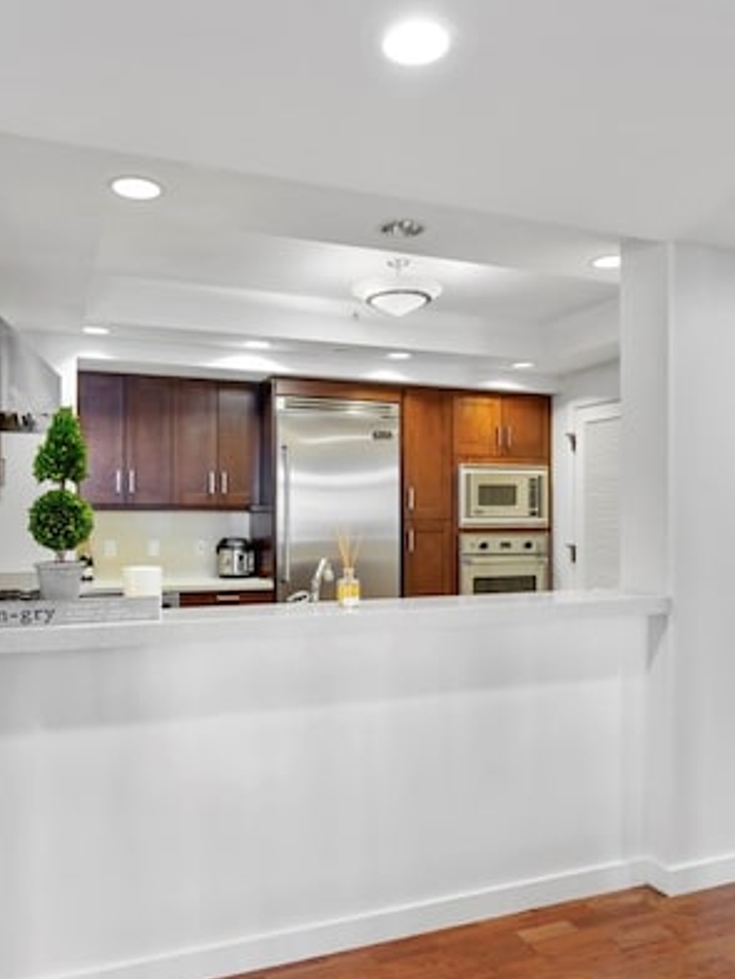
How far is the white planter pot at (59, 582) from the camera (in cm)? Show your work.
Edges: (35, 573), (83, 573)
Physical size ≈ 12.7 cm
Apparent size = 83 - 35 = 48 px
Focal length ≈ 810 px
Distance from the camera = focal length · physical size / apparent size = 810 · 12.7 / 48 = 214.3 cm
